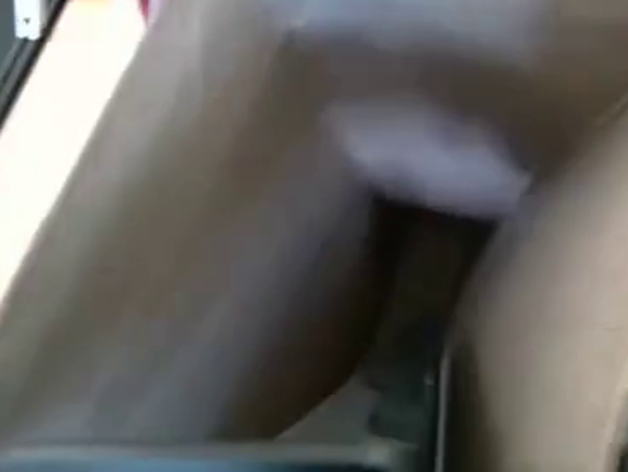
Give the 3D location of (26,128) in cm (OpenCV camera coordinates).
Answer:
(-29.6, -11.2, 62.9)

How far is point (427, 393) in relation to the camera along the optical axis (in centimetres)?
6.8

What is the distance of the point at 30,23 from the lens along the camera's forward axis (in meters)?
0.680

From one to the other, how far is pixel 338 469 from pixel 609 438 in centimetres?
3.4

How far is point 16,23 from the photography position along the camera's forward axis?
68.3cm

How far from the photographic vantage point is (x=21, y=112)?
63.8 cm

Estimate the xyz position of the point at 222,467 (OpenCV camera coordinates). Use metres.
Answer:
(-0.006, 0.014, 0.036)

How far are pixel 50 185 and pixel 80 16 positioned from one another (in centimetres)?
23.6

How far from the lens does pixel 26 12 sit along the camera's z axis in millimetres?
676

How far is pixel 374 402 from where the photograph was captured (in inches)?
2.58

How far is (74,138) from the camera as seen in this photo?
0.625 metres

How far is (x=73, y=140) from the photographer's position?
0.624m

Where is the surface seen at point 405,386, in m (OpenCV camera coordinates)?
(0.012, 0.019, 0.069)

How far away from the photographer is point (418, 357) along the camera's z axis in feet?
0.254

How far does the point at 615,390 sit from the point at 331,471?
0.124 feet
